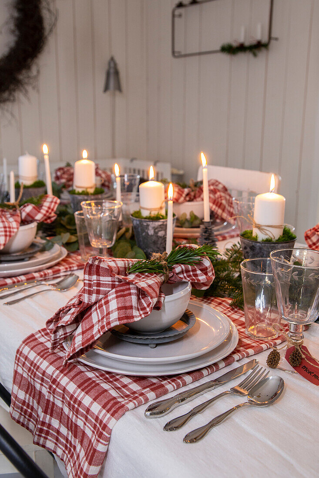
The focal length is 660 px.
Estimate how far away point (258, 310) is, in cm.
121.5
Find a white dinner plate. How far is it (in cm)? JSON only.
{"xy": [165, 367], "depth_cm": 106.6}
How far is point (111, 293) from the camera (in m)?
1.08
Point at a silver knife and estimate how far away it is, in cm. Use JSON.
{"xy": [195, 392], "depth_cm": 102.1}
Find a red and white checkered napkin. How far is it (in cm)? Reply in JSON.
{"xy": [115, 300], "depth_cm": 106.8}
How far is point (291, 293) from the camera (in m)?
1.10
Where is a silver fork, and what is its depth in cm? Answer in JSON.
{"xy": [233, 391], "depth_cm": 102.7}
